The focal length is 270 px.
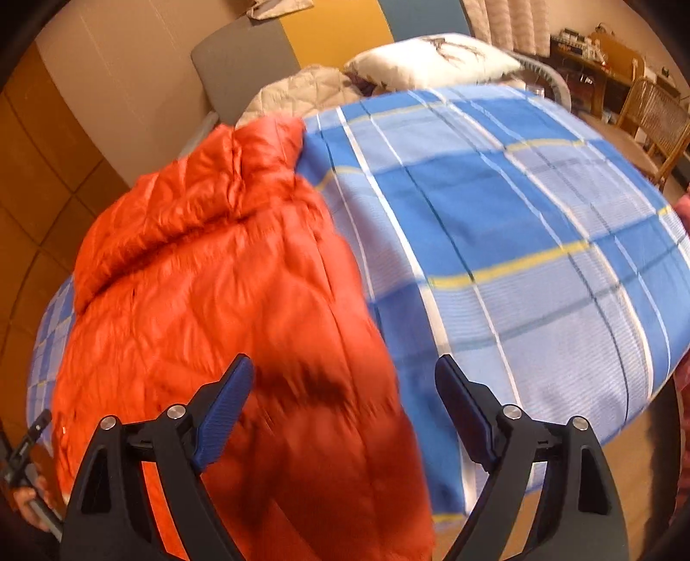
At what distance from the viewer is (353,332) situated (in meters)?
0.130

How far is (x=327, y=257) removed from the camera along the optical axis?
0.537ft

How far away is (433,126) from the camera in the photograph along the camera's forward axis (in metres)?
0.290

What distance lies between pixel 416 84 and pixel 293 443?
0.716m

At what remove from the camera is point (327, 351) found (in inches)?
4.84

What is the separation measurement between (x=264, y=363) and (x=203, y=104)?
1.465m

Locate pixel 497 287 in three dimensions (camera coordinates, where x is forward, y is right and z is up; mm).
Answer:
(164, 106, 2)

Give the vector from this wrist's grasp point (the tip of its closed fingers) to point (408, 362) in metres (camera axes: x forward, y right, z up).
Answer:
(0.025, 0.037, -0.008)

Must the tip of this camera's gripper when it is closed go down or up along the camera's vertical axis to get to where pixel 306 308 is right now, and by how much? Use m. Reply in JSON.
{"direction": "up", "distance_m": 0.026}

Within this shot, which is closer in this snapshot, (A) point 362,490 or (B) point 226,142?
(A) point 362,490

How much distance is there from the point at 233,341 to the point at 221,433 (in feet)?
0.309

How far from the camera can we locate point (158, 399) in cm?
15.5

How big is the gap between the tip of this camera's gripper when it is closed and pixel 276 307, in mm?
53

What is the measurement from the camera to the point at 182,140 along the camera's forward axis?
1.109 metres

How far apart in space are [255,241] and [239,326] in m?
0.070

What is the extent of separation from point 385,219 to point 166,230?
223mm

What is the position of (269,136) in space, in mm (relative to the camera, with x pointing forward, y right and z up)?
(261, -87, 176)

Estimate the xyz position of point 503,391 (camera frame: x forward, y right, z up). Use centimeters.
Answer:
(12.9, 9.4, -6.0)

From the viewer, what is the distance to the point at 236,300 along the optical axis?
174 millimetres

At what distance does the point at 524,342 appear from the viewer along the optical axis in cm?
14.0

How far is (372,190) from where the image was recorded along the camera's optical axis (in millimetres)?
243

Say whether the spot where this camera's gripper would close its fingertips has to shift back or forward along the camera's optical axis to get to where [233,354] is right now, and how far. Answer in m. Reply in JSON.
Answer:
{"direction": "forward", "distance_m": 0.028}

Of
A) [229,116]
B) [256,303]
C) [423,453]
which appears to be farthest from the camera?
[229,116]

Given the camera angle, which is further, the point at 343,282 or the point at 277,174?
the point at 277,174

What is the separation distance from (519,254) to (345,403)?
16.5 centimetres

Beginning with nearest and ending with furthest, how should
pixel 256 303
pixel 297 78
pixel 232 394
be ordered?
pixel 232 394, pixel 256 303, pixel 297 78
